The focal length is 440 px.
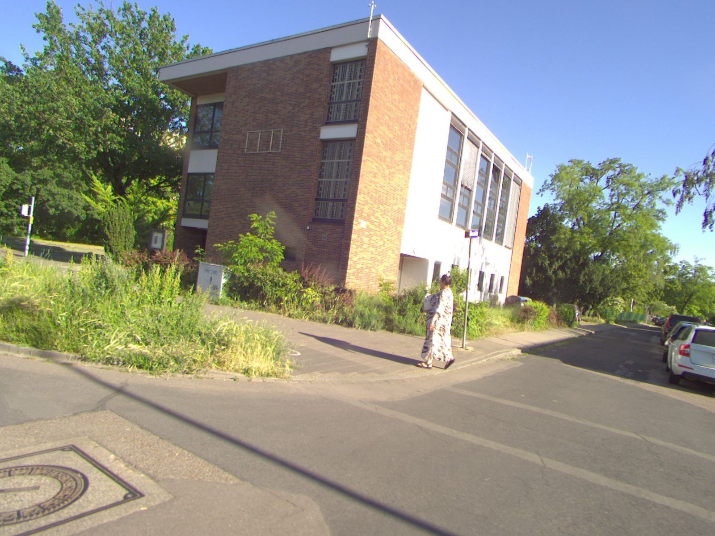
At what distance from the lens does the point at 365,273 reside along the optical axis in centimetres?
1666

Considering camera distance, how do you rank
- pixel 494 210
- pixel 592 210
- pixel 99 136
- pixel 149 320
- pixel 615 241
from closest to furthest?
pixel 149 320
pixel 99 136
pixel 494 210
pixel 615 241
pixel 592 210

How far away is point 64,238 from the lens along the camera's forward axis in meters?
56.2

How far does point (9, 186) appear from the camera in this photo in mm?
47727

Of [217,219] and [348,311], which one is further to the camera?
[217,219]

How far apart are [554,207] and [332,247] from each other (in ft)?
120

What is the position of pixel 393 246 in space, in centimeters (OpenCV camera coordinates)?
(150, -85, 1812)

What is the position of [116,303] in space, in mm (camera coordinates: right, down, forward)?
(-3276, 472, 6175)

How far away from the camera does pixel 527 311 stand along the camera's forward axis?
1907 centimetres

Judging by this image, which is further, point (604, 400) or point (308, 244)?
point (308, 244)

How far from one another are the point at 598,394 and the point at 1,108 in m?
26.6

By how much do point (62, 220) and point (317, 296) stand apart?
57.9 meters

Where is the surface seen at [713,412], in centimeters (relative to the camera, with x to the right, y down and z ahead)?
(644, 251, 758)

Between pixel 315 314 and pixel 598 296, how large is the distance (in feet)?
125

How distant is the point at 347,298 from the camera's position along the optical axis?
12018 millimetres

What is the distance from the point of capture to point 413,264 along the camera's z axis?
21.7 meters

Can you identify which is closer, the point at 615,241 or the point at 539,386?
the point at 539,386

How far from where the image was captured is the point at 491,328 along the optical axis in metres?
13.5

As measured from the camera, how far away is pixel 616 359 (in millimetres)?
13588

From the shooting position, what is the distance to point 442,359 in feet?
25.9

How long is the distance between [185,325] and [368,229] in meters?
10.9

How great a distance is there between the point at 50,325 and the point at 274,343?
2.84 metres

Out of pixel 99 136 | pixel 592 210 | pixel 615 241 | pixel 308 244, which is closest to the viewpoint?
pixel 308 244
